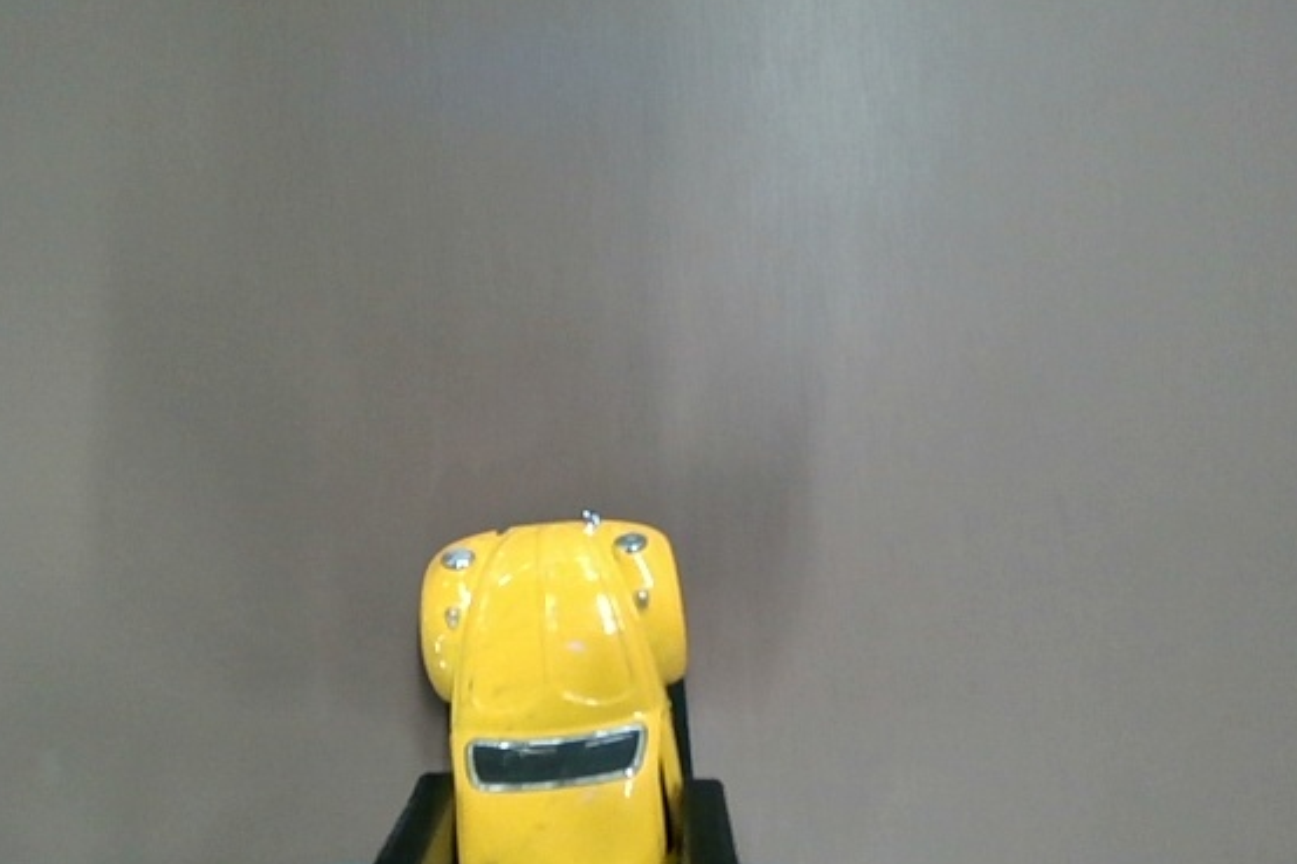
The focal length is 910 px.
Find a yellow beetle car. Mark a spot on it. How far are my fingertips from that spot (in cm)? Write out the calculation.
Where the fingertips would meet: pixel (576, 829), depth ≈ 16.4 cm
Yellow beetle car: pixel (556, 757), depth ≈ 14.6 cm
Forward = object depth − fingertip depth = 14.6 − 16.4 = -1.8 cm
Right of the fingertips ≈ -0.2 cm
Down from the fingertips ≈ -1.8 cm
Distance = √(forward² + right² + down²) = √((-1.8)² + (-0.2)² + (-1.8)²) = 2.6 cm
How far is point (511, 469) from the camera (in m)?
0.178
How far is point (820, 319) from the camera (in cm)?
18.0
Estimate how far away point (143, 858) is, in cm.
17.7
